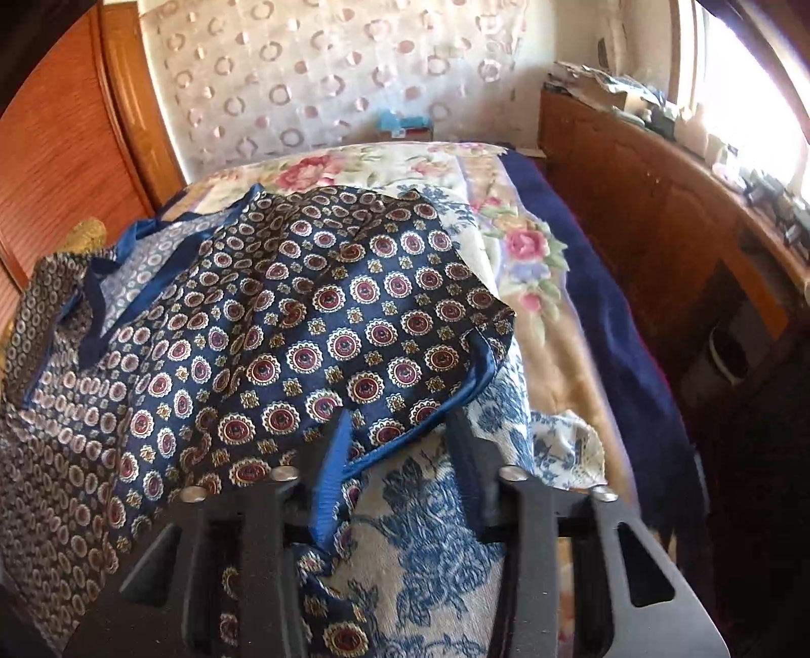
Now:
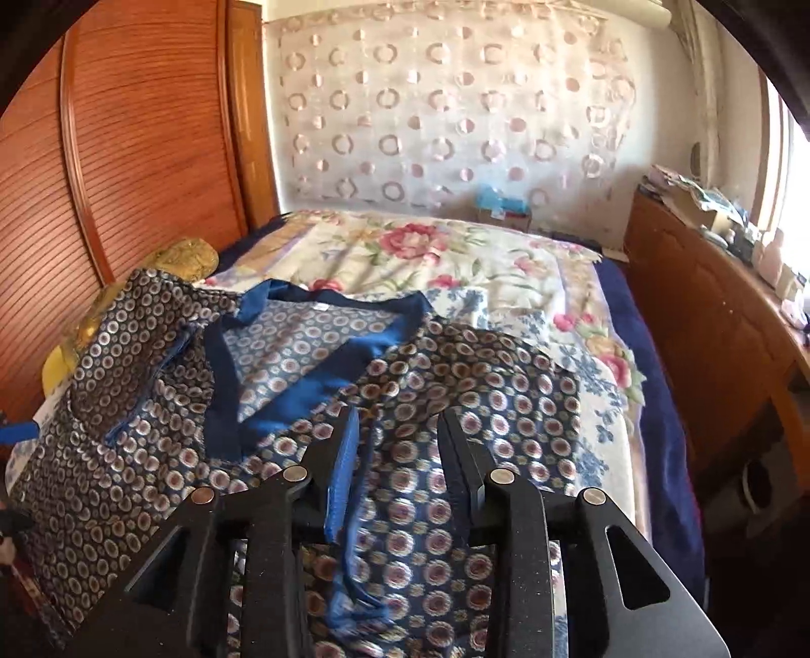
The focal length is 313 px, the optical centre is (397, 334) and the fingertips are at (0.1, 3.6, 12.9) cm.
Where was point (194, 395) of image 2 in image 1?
[79, 333]
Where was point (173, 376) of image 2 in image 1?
[67, 328]
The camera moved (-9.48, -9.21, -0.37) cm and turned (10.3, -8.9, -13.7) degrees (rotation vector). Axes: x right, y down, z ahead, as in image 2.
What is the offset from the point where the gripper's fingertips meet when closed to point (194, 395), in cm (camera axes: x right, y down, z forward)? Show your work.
Match in image 1: (79, 333)
Lens distortion: too large to triangulate
Depth ≈ 23.7 cm
Right of the camera ≈ -18.5 cm
Down from the camera ≈ 5.5 cm
Offset = (right, down, depth) − fingertips = (-18.5, 5.5, 23.7) − (0.1, 3.6, 12.9) = (-18.6, 1.9, 10.8) cm
If I closed now, would that point be between the fingertips? no
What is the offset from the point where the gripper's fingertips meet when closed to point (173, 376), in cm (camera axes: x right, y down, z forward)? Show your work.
Match in image 1: (67, 328)
Lens distortion: too large to triangulate
Depth ≈ 24.9 cm
Right of the camera ≈ -22.2 cm
Down from the camera ≈ 4.2 cm
Offset = (right, down, depth) − fingertips = (-22.2, 4.2, 24.9) − (0.1, 3.6, 12.9) = (-22.3, 0.6, 12.0) cm
If I closed now, would that point be between the fingertips? no
